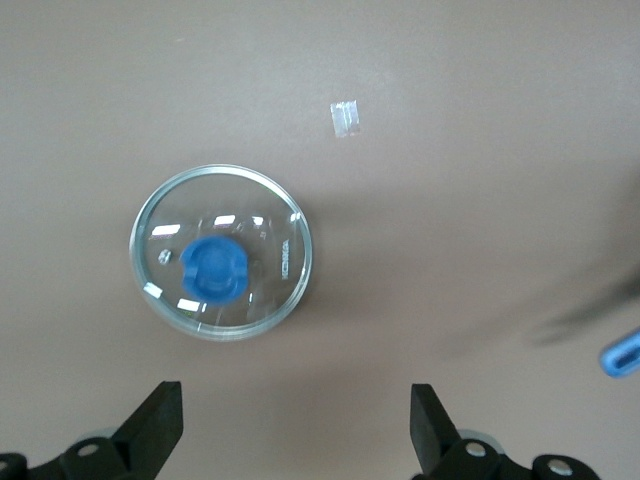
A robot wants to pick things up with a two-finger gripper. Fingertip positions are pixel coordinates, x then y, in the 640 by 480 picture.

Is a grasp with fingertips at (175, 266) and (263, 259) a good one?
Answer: Yes

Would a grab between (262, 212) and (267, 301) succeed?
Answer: No

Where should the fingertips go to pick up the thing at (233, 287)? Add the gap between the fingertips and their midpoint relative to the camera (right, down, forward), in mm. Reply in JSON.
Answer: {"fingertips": [[179, 238], [257, 284]], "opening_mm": 83, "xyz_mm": [-97, 17, 362]}

